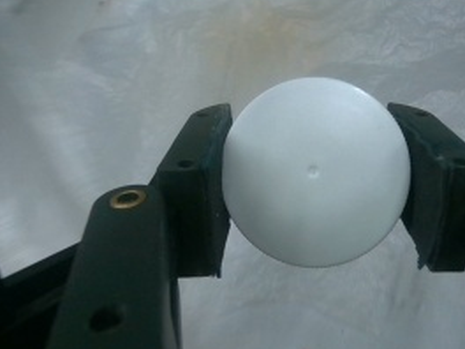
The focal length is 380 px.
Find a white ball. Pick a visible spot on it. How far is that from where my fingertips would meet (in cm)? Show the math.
Where the fingertips would meet: at (306, 144), depth ≈ 10.8 cm
White ball: at (316, 182), depth ≈ 7.4 cm
Ahead = object depth - fingertip depth = 7.4 - 10.8 = -3.4 cm
Right of the fingertips ≈ 0.0 cm
Down from the fingertips ≈ 0.9 cm
Total distance = √(ahead² + right² + down²) = √((-3.4)² + 0.0² + 0.9²) = 3.5 cm
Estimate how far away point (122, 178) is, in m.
0.252
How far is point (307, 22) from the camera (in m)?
0.269
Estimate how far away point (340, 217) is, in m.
0.073
